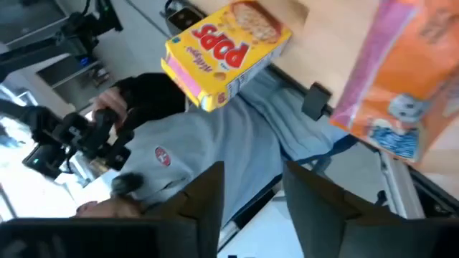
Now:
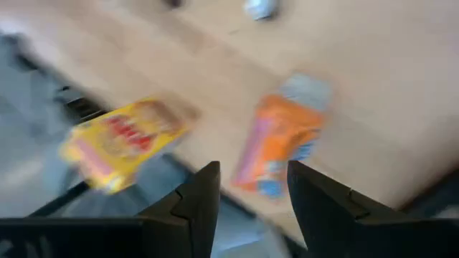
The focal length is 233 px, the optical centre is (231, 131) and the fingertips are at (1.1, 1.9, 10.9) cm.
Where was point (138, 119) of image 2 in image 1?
[227, 27]
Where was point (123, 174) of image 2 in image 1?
[213, 94]
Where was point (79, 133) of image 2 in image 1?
[170, 48]
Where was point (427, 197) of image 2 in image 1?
out of view
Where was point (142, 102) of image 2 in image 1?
[234, 4]
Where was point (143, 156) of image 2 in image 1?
[233, 74]
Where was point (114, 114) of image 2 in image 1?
[203, 24]
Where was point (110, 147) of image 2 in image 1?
[199, 62]
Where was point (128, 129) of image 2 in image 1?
[215, 42]
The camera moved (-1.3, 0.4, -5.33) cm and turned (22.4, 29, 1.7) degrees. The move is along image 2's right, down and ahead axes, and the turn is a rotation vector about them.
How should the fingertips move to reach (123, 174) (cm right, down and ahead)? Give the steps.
In image 1: (213, 94)
Lens distortion: small
Without the rotation = (213, 94) rotated by (-22.4, -29, -1.7) degrees = (74, 193)
Parallax in x = 74 - 123 = -49 px
Pixels from centre = 74 - 231 = -157 px
Depth = (focal length * move right - pixels from centre * move ahead) / parallax = (233 * (-1.3) - (-157) * (-5.33)) / (-49) = (-302.9 - 836.81) / (-49) = -1139.71 / (-49) = 23.3 cm
Right of the camera = (x - centre x) * depth / focal length = (123 - 231) * 23.3 / 233 = -10.8 cm
Down from the camera = (y - centre y) * depth / focal length = (174 - 131) * 23.3 / 233 = 4.3 cm
From the fingertips = (right, down, depth) - fingertips = (-10.8, 4.3, 23.3) - (1.1, 1.9, 10.9) = (-11.9, 2.4, 12.4) cm
Is that point where the fingertips would close? no
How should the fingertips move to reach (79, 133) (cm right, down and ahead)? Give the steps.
In image 1: (170, 48)
Lens distortion: small
Without the rotation = (170, 48) rotated by (-22.4, -29, -1.7) degrees = (17, 138)
Parallax in x = 17 - 79 = -62 px
Pixels from centre = 17 - 231 = -214 px
Depth = (focal length * move right - pixels from centre * move ahead) / parallax = (233 * (-1.3) - (-214) * (-5.33)) / (-62) = (-302.9 - 1140.62) / (-62) = -1443.52 / (-62) = 23.3 cm
Right of the camera ≈ -15.4 cm
Down from the camera ≈ 0.2 cm
From the fingertips = (right, down, depth) - fingertips = (-15.4, 0.2, 23.3) - (1.1, 1.9, 10.9) = (-16.5, -1.7, 12.4) cm
Is that point where the fingertips would close? no
